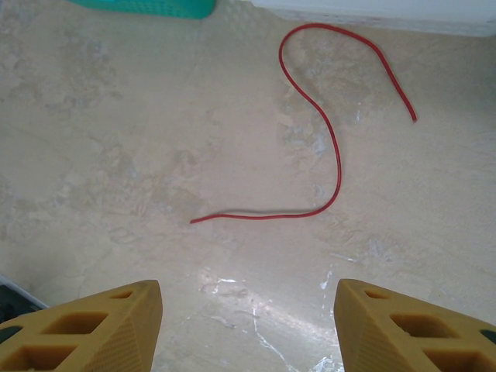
sideways alignment to the white basket at pixel (432, 15) ... Right: 10.5 centimetres
approach-axis distance from the jaw tips to the white basket at pixel (432, 15) ... 13.1 centimetres
the white basket at pixel (432, 15) offset above or below gripper aim (wrist camera) ... Up: 8.1 centimetres
